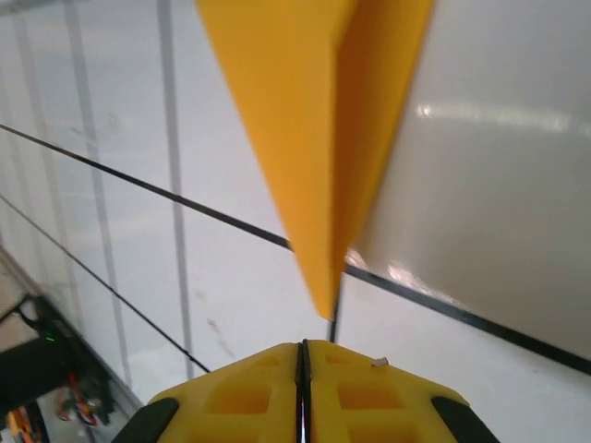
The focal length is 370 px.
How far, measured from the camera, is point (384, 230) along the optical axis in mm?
111

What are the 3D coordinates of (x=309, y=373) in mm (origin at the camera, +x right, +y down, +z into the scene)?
(3, 29, 72)

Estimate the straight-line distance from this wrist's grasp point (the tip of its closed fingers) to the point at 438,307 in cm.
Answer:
4.3

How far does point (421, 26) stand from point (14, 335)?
79.6cm

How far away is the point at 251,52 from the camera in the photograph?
0.122 m

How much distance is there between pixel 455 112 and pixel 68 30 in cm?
23.7

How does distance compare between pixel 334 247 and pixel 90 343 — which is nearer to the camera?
pixel 334 247

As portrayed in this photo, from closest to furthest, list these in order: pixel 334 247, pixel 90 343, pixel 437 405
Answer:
pixel 437 405
pixel 334 247
pixel 90 343

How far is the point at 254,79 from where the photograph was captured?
122 mm

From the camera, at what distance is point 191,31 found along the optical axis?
14.5cm

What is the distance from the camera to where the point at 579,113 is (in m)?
0.074

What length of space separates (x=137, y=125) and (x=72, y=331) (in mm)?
320

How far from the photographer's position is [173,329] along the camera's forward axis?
0.747ft

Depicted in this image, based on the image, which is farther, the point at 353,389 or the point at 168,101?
the point at 168,101

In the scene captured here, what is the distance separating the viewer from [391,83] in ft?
0.306

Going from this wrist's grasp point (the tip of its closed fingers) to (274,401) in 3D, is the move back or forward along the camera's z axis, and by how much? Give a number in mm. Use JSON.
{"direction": "back", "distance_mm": 30}

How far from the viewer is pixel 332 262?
10.6 centimetres

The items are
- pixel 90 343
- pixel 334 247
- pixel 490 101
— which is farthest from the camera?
pixel 90 343

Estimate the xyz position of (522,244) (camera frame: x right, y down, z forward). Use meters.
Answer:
(0.054, 0.004, 0.087)

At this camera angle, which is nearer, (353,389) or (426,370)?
(353,389)

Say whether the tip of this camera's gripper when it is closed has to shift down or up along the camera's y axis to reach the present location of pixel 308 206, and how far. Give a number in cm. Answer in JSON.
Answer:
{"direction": "up", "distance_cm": 4.0}

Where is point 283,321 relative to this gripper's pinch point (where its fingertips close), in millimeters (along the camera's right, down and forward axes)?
(-7, 6, 61)

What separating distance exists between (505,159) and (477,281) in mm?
32

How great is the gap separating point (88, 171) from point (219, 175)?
0.492ft

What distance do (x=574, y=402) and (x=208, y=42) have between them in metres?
0.162

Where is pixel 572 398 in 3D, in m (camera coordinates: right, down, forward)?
(0.067, 0.042, 0.088)

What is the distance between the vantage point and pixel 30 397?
1.226 feet
